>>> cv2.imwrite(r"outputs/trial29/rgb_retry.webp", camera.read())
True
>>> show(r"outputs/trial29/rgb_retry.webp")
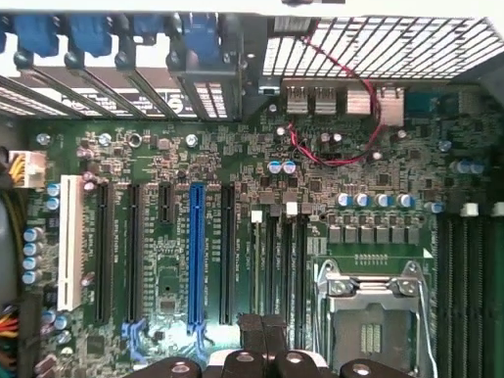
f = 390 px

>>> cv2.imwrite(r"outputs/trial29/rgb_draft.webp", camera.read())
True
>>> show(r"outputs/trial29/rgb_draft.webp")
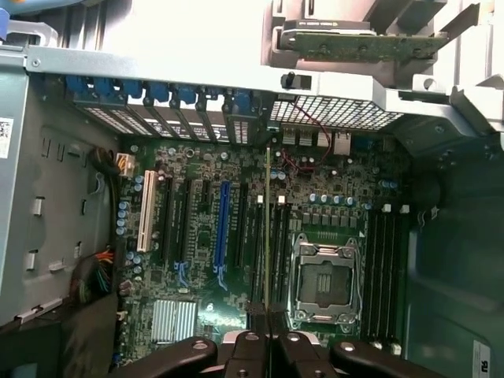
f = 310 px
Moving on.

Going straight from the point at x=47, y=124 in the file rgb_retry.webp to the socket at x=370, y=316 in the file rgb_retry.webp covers 25cm.
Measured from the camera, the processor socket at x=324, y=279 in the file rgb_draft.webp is 34cm away.
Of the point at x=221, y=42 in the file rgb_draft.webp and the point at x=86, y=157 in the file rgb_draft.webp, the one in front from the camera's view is the point at x=86, y=157 in the file rgb_draft.webp.
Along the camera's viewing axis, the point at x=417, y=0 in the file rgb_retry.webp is 11cm out.
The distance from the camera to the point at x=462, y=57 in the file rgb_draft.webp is 38cm.
